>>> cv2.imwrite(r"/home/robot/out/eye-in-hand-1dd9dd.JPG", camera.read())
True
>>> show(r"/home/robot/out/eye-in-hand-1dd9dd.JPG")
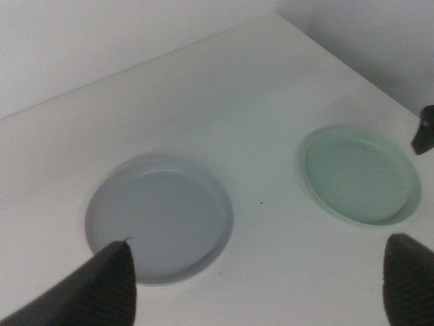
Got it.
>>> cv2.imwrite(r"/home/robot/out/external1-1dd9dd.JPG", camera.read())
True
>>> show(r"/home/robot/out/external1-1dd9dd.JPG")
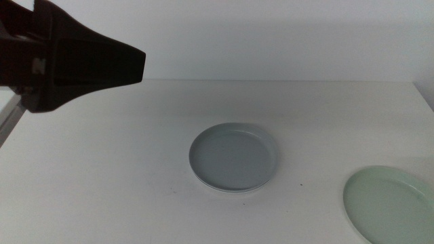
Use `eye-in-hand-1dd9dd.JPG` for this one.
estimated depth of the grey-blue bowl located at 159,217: 22.1 in
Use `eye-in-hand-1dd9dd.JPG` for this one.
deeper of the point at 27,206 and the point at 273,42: the point at 273,42
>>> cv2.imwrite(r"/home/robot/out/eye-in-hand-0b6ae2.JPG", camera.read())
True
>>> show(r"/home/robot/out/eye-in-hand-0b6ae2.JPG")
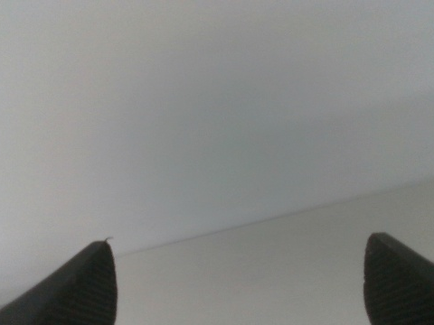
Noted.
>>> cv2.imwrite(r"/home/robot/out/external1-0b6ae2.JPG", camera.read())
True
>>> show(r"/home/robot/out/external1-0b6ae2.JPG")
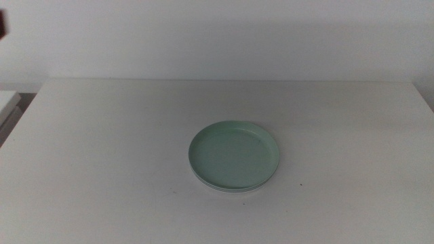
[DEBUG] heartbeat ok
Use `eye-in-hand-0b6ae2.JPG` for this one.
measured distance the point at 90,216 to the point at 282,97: 13.8 in
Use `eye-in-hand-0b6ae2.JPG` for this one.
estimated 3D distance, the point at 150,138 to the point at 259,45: 8.0 in
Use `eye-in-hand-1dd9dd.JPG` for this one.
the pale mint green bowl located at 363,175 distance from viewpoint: 25.0 in
